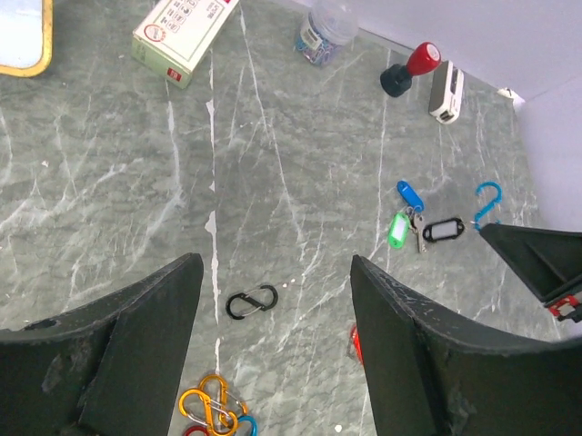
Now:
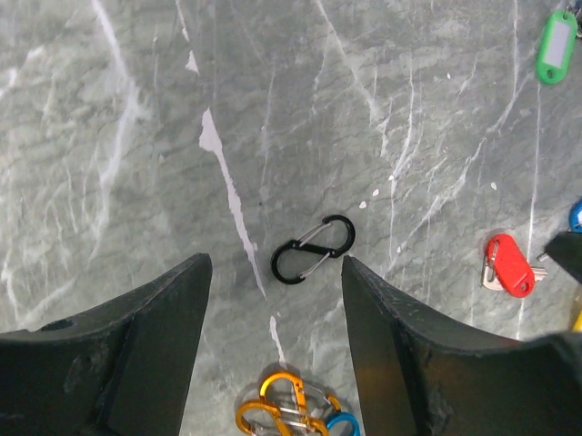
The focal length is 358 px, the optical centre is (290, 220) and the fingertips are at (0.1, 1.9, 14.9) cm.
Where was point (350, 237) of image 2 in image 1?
[274, 300]
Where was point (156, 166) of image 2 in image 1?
[179, 231]
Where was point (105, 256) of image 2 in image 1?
[134, 272]
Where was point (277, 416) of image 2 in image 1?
[208, 402]
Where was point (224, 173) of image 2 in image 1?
[213, 246]
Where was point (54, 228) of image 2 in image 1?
[112, 248]
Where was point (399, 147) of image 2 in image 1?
[310, 259]
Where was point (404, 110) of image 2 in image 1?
[316, 240]
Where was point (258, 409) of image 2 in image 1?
[195, 396]
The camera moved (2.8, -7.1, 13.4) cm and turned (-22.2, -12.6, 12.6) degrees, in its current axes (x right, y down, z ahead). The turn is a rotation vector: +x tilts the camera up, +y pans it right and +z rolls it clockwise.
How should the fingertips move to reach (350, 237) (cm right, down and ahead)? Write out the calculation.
In image 1: (274, 300)
Lens distortion: small
With the camera's turn undone = (274, 300) rotated by (22.2, 12.6, -12.6) degrees = (356, 153)
Parallax in y = 153 − 237 = -84 px
Pixels from centre = 153 − 220 = -67 px
Depth = (focal length × move down − pixels from centre × move ahead) / parallax = (358 × (-7.1) − (-67) × 13.4) / (-84) = (-2541.8 − (-897.8)) / (-84) = -1644 / (-84) = 19.6 cm
Right of the camera = (x − centre x) × depth / focal length = (350 − 290) × 19.6 / 358 = 3.3 cm
Down from the camera = (y − centre y) × depth / focal length = (237 − 220) × 19.6 / 358 = 0.9 cm
Offset = (right, down, depth) − fingertips = (3.3, 0.9, 19.6) − (0.1, 1.9, 14.9) = (3.2, -1.0, 4.7) cm
Between the fingers? no
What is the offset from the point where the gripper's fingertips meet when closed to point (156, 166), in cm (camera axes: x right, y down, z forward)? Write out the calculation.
In image 1: (179, 231)
Lens distortion: small
With the camera's turn undone = (179, 231) rotated by (22.2, 12.6, -12.6) degrees = (247, 106)
Parallax in x = 247 − 156 = 91 px
Pixels from centre = 247 − 290 = -43 px
Depth = (focal length × move right − pixels from centre × move ahead) / parallax = (358 × 2.8 − (-43) × 13.4) / 91 = (1002.4 − (-576.2)) / 91 = 1578.6 / 91 = 17.3 cm
Right of the camera = (x − centre x) × depth / focal length = (156 − 290) × 17.3 / 358 = -6.5 cm
Down from the camera = (y − centre y) × depth / focal length = (166 − 220) × 17.3 / 358 = -2.6 cm
Offset = (right, down, depth) − fingertips = (-6.5, -2.6, 17.3) − (0.1, 1.9, 14.9) = (-6.6, -4.5, 2.4) cm
Between the fingers? no
